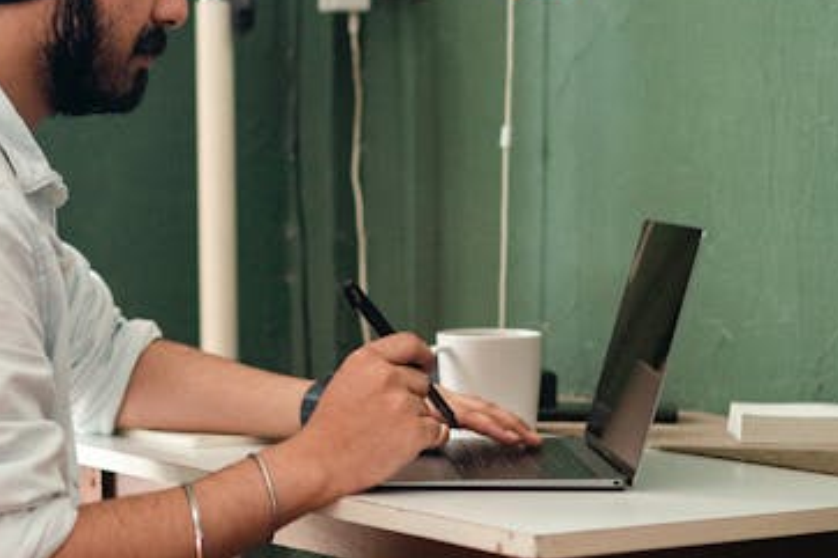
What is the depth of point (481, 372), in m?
2.133
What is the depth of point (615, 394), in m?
1.994
